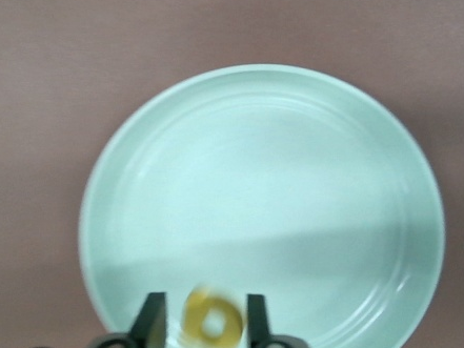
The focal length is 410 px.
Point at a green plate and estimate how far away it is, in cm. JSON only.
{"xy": [295, 181], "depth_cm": 23.6}
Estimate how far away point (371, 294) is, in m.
0.243
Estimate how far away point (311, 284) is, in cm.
24.7
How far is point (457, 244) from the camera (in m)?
0.248
